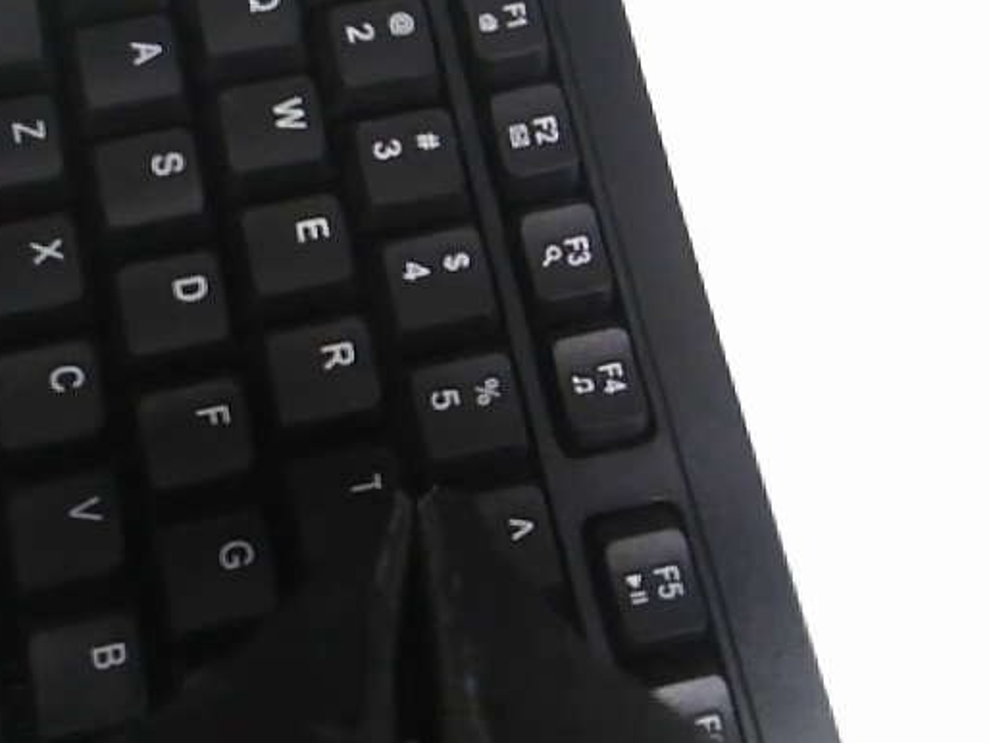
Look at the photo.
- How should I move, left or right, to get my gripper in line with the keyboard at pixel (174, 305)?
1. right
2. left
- 2.
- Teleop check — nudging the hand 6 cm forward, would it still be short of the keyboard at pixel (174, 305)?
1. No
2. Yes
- 1.
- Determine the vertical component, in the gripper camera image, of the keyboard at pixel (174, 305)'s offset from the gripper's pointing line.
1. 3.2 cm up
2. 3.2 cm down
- 1.
